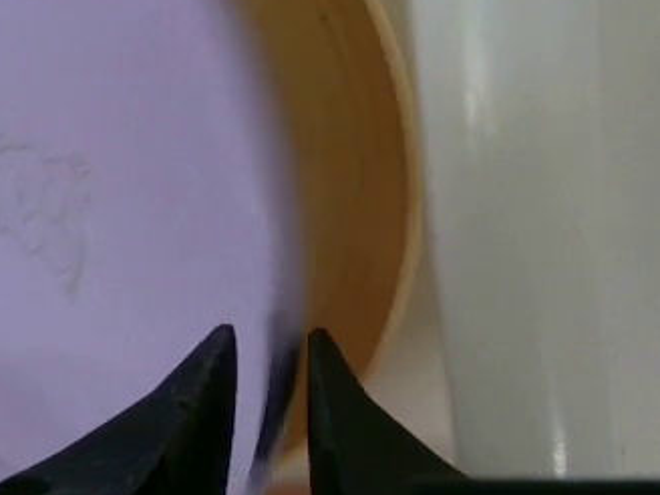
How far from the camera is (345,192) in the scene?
0.186 m

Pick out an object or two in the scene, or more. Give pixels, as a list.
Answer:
- peach plate (381, 166)

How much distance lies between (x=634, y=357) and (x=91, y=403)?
138 mm

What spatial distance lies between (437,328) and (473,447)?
0.038m

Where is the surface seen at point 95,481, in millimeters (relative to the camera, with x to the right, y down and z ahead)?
(-23, 23, 76)

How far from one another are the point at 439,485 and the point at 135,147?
145 millimetres

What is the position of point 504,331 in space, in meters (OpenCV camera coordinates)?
(0.047, 0.023, 0.216)

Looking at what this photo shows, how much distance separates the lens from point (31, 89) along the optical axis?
0.173m

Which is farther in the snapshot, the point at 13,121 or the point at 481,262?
the point at 481,262

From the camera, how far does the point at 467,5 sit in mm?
191

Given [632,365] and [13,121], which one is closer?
[13,121]

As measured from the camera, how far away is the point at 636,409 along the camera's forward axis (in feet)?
0.694

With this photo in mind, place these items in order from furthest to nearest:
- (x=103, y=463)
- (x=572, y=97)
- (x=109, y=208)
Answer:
(x=572, y=97), (x=109, y=208), (x=103, y=463)

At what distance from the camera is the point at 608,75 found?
189 millimetres

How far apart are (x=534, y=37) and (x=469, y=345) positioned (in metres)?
0.083

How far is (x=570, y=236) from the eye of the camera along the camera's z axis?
0.203 m

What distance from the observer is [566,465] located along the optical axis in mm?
223

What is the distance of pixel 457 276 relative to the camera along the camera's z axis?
214 mm
